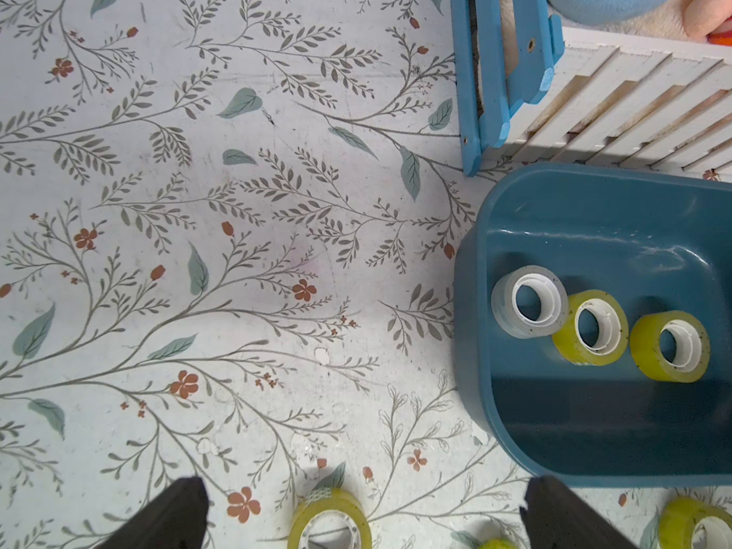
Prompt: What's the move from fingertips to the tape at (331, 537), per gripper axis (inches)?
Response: About 1.0 inches left, 5.2 inches down and 2.7 inches forward.

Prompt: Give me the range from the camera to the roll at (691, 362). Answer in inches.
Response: I'd estimate 10.0 inches.

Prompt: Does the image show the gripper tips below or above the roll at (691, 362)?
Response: In the image, the gripper tips are below the roll at (691, 362).

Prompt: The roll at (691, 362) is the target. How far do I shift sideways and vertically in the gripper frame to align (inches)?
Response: In the gripper frame, pointing the fingers straight at the roll at (691, 362) calls for a shift of 9.0 inches right and 2.7 inches down.

